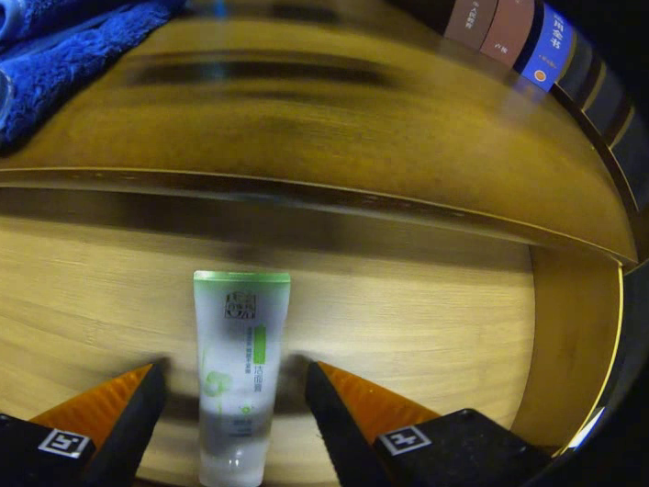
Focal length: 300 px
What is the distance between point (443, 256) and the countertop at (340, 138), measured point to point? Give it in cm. 15.7 centimetres.
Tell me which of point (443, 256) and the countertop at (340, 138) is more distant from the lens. Point (443, 256).
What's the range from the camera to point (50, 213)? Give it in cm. 14.7 centimetres.
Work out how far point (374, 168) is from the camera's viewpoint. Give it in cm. 7.1 centimetres.
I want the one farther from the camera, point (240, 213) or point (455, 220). Point (240, 213).
